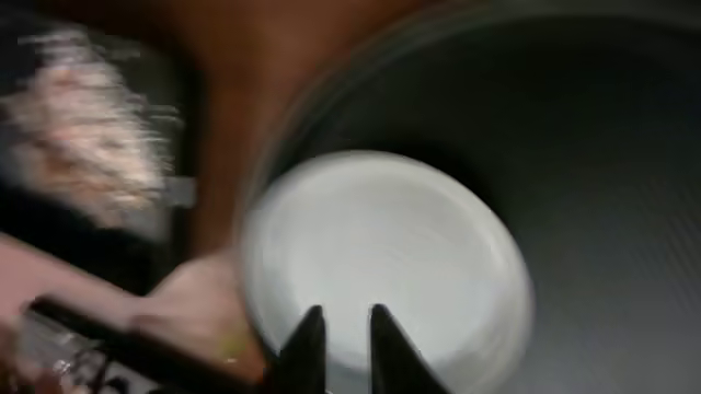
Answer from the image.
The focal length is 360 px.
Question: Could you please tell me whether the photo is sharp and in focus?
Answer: No, it's blurry.

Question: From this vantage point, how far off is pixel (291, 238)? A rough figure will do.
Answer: Estimated at 10 inches.

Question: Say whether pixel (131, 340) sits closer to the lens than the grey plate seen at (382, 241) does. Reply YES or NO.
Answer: NO

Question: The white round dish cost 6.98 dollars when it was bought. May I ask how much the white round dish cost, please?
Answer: 6.98 dollars

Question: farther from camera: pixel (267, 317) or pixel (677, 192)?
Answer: Pixel (267, 317) sits farther back.

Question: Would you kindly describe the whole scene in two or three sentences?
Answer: A pale, round dish sits near the middle of the view, with a large dark rounded surface behind it and to the right. On the left there is something that looks like a clear-wrapped package with pinkish contents, above what seems to be a hand or arm. A brown surface shows at the top, and two dark gripper tips reach in from the bottom.

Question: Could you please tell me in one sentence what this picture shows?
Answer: It is a blurry close-up of a round white dish in or on a much larger dark, rounded object, with dark gripper fingers at the bottom edge.

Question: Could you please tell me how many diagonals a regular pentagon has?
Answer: A regular pentagon has five diagonals.

